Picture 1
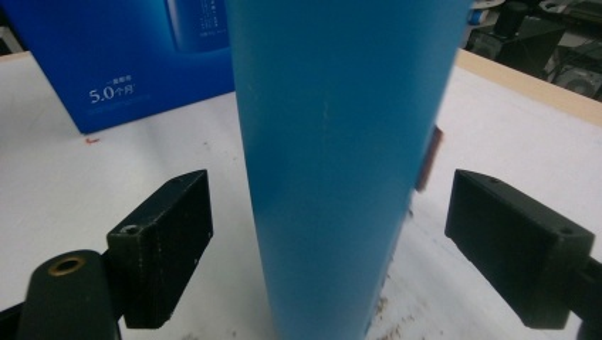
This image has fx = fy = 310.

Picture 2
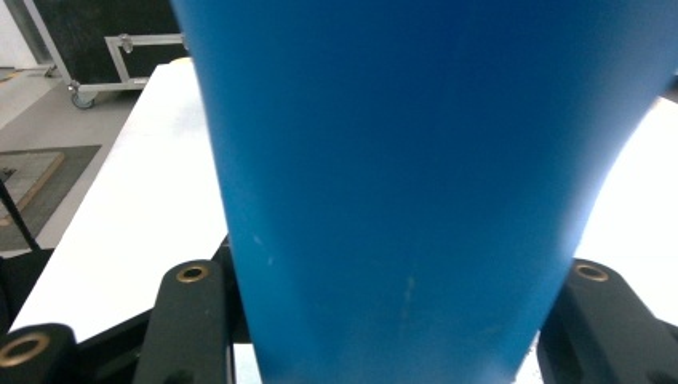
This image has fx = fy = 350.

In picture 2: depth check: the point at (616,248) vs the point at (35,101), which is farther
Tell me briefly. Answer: The point at (35,101) lies farther out.
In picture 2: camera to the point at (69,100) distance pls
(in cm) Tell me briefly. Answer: The camera is 182.3 centimeters from the point at (69,100).
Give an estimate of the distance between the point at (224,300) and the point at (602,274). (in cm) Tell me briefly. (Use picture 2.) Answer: Around 8.1 centimeters, point to point.
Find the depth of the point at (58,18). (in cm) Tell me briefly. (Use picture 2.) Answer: It's roughly 145.6 centimeters from the lens.
